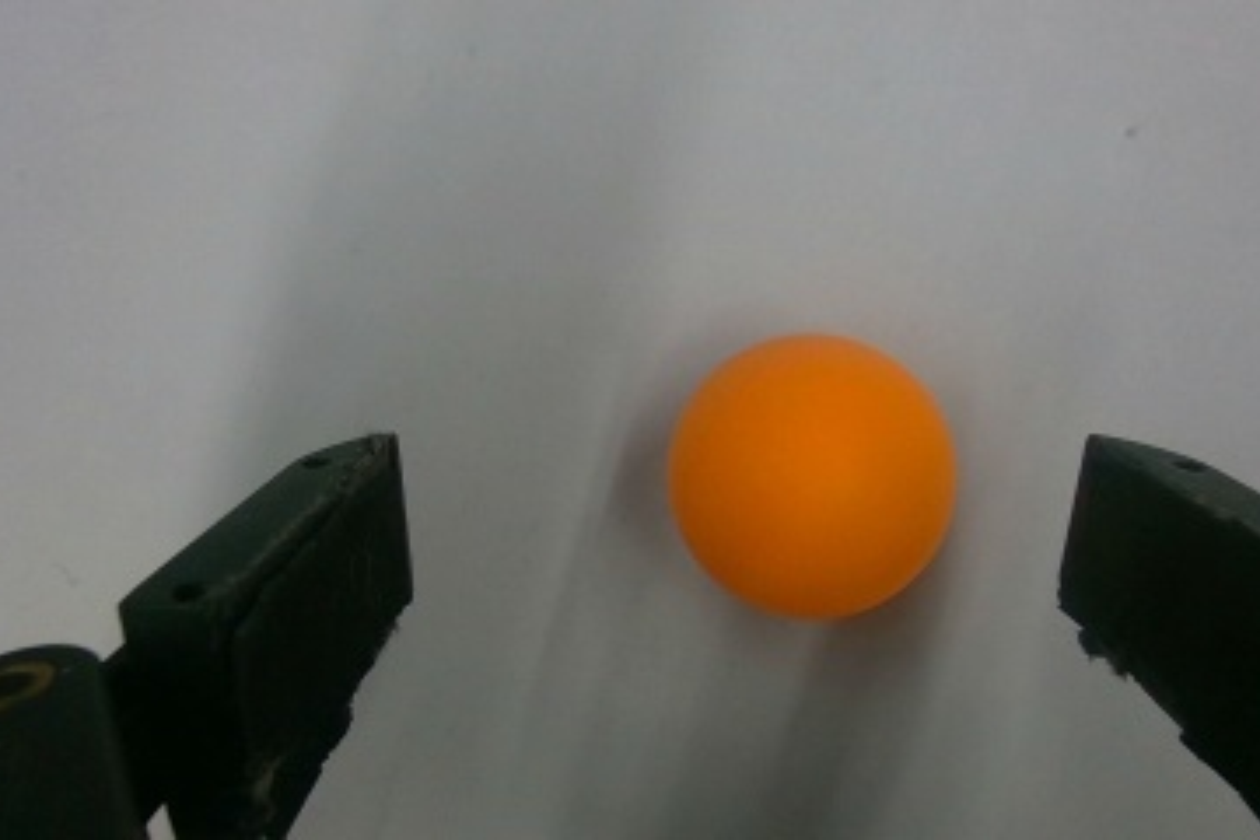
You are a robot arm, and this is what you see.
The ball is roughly 4 centimeters across.
